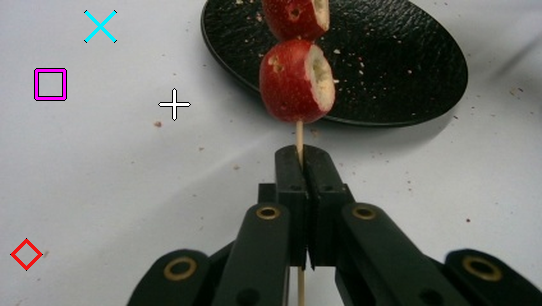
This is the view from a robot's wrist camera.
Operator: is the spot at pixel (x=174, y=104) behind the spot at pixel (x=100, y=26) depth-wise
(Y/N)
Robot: N
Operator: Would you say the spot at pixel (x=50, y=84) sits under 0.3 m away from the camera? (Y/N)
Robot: Y
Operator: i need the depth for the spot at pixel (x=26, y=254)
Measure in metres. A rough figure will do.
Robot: 0.12 m
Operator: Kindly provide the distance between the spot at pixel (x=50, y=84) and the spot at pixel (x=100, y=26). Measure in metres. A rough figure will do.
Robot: 0.07 m
